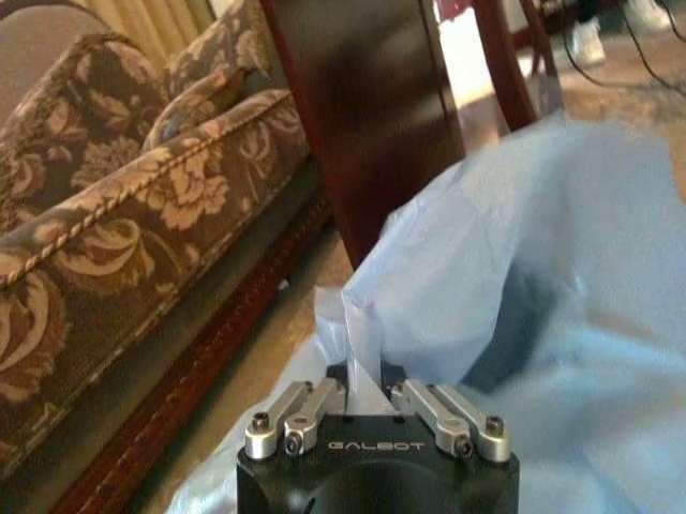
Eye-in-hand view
(1) Which one's nearer, the point at (174, 262) or the point at (402, 156)?
Solution: the point at (174, 262)
(2) How much farther from the viewer is the point at (15, 164) than the point at (219, 410)? Answer in mm.
Solution: 181 mm
(3) Estimate the true distance between the point at (225, 413) and the point at (453, 136). Answer in mm.
Solution: 1209 mm
